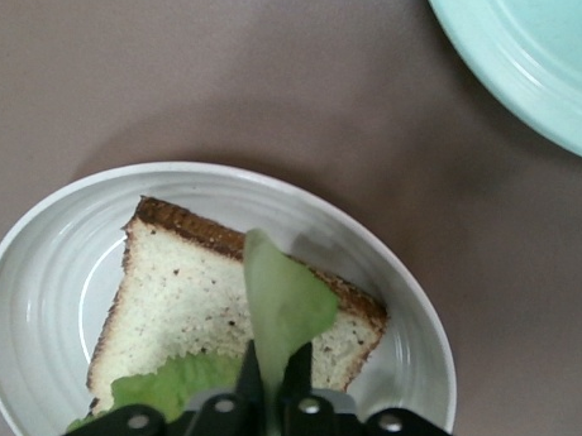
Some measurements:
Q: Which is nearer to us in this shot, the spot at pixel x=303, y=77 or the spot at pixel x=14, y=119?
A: The spot at pixel x=303, y=77
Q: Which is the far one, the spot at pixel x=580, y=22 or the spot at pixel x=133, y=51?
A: The spot at pixel x=133, y=51
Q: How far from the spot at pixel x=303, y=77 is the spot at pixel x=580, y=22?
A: 9.1 cm
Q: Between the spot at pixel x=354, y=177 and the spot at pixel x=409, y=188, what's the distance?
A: 2.1 cm
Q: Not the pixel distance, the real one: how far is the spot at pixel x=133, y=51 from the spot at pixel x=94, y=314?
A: 11.2 cm
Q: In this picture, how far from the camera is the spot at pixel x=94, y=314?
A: 21.6 cm
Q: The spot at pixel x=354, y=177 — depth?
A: 18.4 cm
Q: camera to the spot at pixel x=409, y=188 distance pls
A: 18.2 cm
